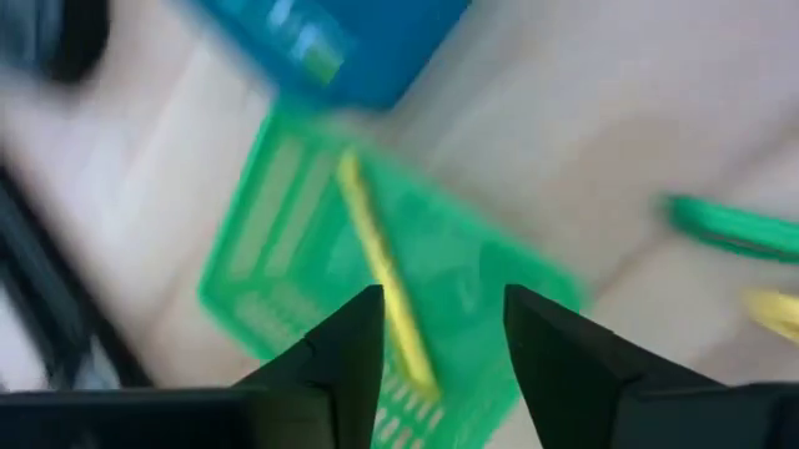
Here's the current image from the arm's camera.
<question>Shift needed to aim at the yellow marker at (406, 337), excluding any forward motion? (Unit: millimetres) Answer in a sentence.</question>
<answer>Relative to where the gripper currently aims, the yellow marker at (406, 337) lies 9 mm to the left and 75 mm down.</answer>
